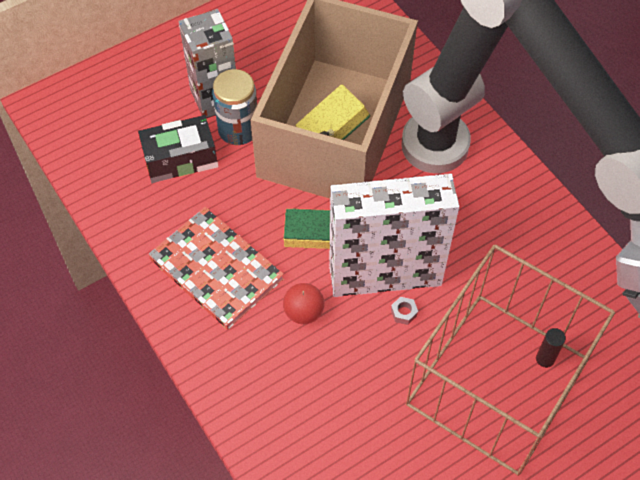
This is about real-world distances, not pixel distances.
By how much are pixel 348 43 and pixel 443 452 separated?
2.541 ft

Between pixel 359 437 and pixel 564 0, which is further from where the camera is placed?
pixel 564 0

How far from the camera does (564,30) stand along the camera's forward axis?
1.400 metres

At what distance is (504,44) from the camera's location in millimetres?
2996

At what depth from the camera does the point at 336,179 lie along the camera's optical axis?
68.76 inches

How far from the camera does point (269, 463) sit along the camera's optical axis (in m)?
1.563

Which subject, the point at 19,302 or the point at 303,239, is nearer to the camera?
the point at 303,239

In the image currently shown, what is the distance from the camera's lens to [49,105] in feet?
6.270

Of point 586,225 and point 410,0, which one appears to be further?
point 410,0

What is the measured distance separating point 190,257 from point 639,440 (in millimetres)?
782

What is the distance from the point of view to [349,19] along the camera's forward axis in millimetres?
1833

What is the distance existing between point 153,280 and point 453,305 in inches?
20.80

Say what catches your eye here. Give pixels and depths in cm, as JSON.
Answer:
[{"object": "box", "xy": [391, 234], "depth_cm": 154.8}]

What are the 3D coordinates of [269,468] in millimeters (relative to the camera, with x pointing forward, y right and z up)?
(1559, -77, -350)

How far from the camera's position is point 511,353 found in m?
1.656

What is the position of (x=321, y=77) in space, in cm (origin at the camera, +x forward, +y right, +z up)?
(194.2, 0.3, 31.0)

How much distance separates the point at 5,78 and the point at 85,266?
728mm

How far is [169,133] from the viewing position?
70.74 inches
